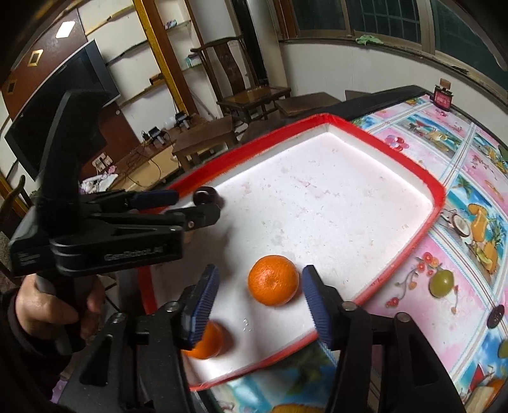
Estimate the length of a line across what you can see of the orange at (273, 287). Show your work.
True span ≈ 3.7 cm
Edge pixels: (273, 254), (273, 307)
Apparent span = 307 - 254 = 53 px
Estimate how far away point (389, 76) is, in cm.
82.9
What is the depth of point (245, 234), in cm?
18.6
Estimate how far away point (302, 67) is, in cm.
140.2
